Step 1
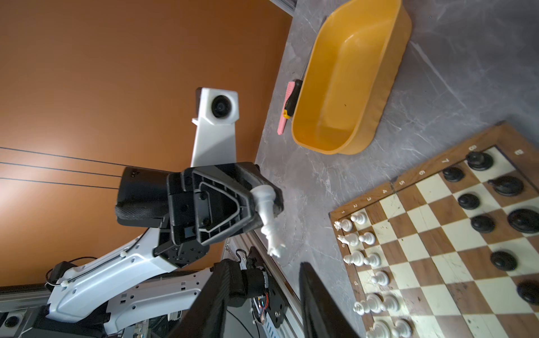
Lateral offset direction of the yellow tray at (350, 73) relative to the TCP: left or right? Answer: Right
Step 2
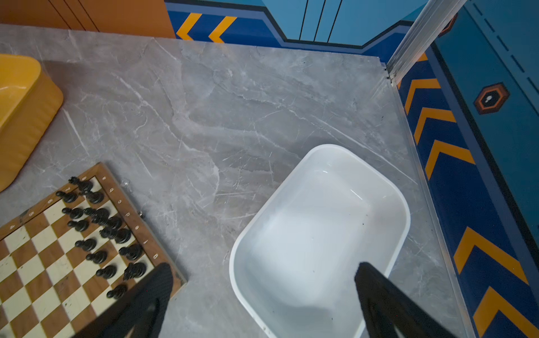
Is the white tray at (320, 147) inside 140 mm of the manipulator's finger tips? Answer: No
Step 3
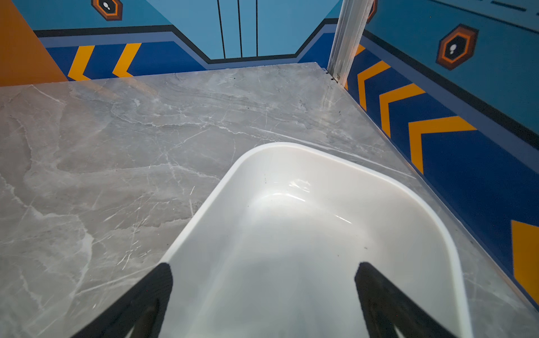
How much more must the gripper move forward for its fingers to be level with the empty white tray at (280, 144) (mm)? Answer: 103 mm
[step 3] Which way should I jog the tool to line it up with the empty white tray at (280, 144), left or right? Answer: Right
